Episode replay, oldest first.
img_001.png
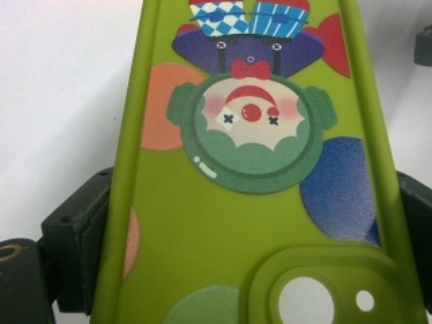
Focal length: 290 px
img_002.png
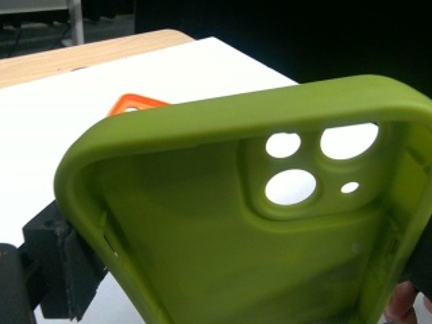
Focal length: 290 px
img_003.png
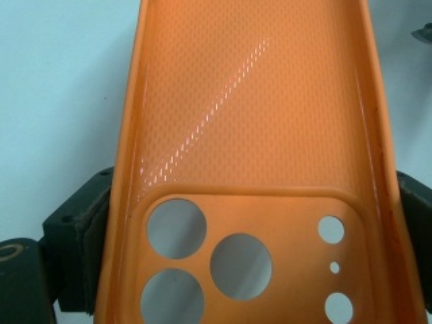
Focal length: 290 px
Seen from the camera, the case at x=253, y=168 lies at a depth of 8.3 centimeters.
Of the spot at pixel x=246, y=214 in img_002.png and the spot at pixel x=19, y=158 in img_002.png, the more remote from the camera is the spot at pixel x=19, y=158 in img_002.png.
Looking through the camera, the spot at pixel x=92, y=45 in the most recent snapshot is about 17.8 centimeters away.
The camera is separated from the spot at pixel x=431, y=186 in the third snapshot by 16.6 centimeters.
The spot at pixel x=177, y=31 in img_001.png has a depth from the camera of 8.9 centimeters.
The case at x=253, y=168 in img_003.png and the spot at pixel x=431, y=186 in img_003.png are 14.1 centimeters apart.
